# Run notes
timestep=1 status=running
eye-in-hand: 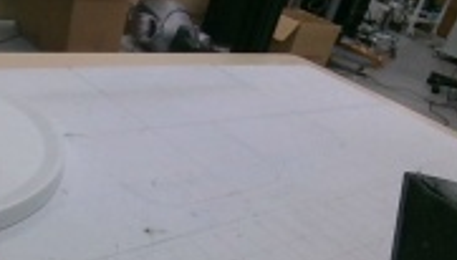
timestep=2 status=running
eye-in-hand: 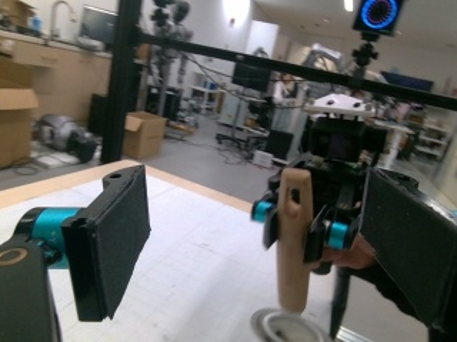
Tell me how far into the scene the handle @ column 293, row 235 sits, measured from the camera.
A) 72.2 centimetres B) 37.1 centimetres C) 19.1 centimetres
C) 19.1 centimetres
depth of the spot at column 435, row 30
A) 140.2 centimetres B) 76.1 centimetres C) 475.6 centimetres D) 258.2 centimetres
C) 475.6 centimetres
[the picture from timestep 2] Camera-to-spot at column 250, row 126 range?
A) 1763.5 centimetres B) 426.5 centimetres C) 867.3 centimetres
B) 426.5 centimetres
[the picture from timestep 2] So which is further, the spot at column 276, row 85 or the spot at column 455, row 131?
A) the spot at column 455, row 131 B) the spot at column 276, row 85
A) the spot at column 455, row 131
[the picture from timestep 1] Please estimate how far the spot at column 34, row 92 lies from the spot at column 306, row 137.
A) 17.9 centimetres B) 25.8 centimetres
B) 25.8 centimetres
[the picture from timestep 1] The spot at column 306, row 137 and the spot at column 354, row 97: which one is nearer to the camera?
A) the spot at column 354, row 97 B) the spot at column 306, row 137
B) the spot at column 306, row 137
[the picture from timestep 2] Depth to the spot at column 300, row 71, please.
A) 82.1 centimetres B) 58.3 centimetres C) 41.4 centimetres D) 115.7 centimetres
D) 115.7 centimetres
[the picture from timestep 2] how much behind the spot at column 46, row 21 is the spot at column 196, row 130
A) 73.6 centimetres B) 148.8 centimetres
B) 148.8 centimetres
